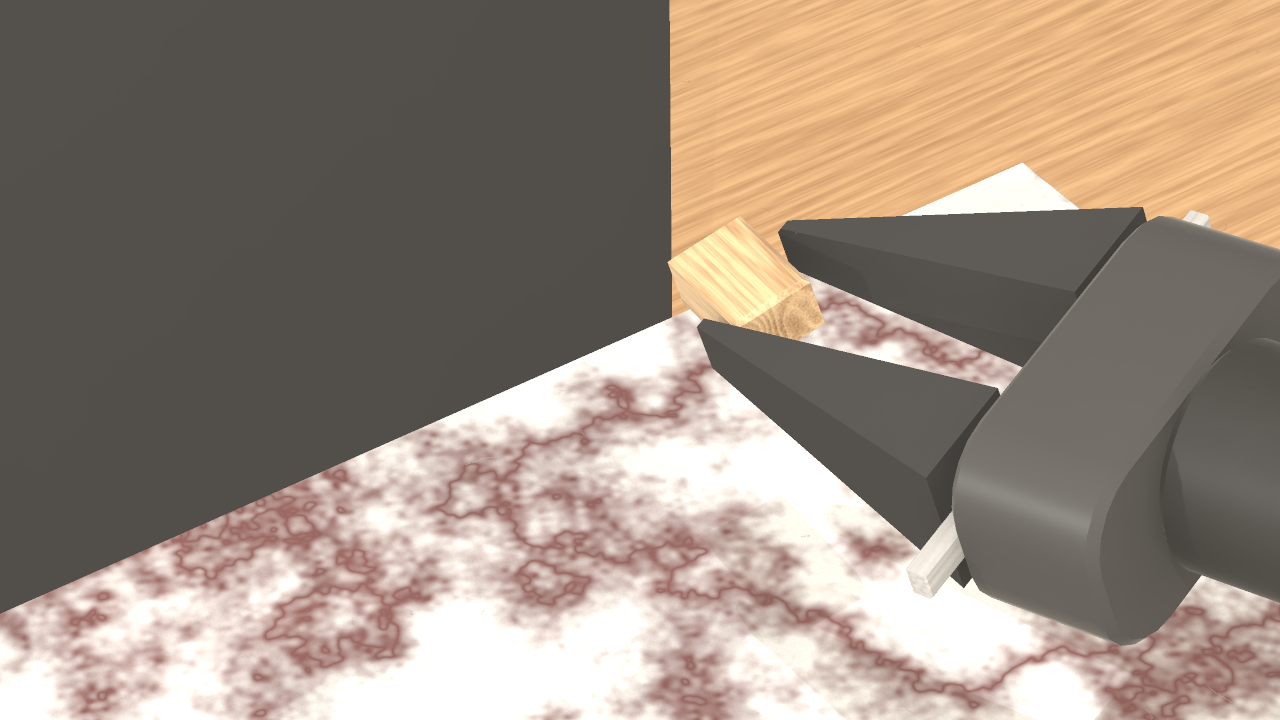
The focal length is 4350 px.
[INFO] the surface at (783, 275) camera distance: 1.094 m
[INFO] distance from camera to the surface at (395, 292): 1.724 m
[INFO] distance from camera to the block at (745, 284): 1.096 m
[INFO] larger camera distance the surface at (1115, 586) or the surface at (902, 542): the surface at (902, 542)
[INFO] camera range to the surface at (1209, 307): 1.018 m
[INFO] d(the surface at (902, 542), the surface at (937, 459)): 0.354 m
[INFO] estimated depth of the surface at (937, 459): 1.020 m
